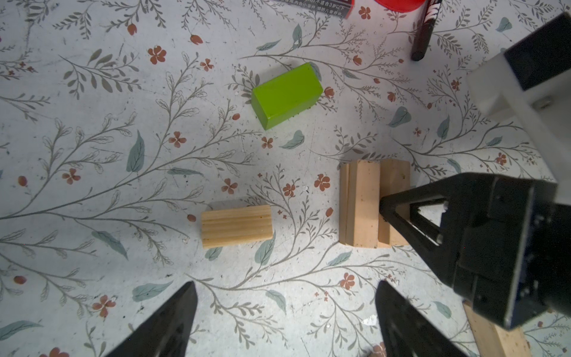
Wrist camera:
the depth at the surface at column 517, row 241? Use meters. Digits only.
0.099
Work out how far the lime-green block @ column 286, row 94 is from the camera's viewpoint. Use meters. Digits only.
0.181
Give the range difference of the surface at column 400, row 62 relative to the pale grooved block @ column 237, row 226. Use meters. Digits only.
0.068
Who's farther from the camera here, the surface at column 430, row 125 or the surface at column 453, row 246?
surface at column 430, row 125
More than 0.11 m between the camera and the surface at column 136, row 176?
yes
